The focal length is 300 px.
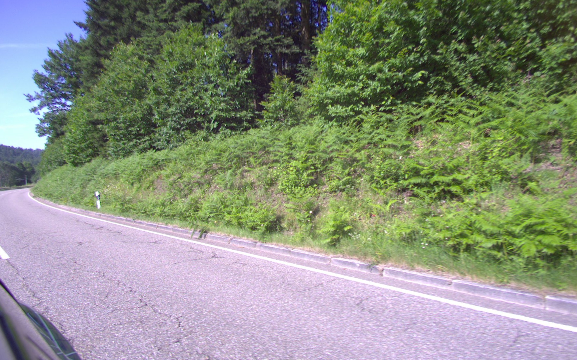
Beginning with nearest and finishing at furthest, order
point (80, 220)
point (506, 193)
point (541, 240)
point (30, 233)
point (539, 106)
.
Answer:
1. point (541, 240)
2. point (506, 193)
3. point (539, 106)
4. point (30, 233)
5. point (80, 220)

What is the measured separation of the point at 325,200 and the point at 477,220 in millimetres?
3330

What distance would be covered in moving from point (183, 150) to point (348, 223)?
414 inches

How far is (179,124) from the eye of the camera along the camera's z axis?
19.6 meters

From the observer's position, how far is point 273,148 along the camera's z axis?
10.3 meters

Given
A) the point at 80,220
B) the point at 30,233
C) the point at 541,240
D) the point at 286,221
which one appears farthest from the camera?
the point at 80,220

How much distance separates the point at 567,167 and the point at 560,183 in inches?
19.8

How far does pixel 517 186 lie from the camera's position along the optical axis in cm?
507

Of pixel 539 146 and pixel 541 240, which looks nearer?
pixel 541 240

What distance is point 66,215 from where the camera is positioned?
56.2ft

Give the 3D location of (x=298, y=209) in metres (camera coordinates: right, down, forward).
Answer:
(0.34, 0.68, 6.86)

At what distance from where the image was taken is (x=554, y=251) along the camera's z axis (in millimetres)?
3711

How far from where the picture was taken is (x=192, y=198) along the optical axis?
11.3 meters

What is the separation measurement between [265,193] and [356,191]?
2.94 metres

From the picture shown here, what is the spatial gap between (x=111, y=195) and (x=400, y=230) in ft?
49.6

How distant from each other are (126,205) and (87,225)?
160 centimetres

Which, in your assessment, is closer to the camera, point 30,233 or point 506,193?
point 506,193

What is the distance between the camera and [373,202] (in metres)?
6.48

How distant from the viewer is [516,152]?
621cm

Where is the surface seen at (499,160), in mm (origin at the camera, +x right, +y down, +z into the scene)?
(4142, -342, 5779)

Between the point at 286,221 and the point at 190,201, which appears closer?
the point at 286,221

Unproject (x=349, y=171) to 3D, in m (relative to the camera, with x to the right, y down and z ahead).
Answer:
(1.58, -0.19, 7.25)

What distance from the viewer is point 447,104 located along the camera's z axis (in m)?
7.91
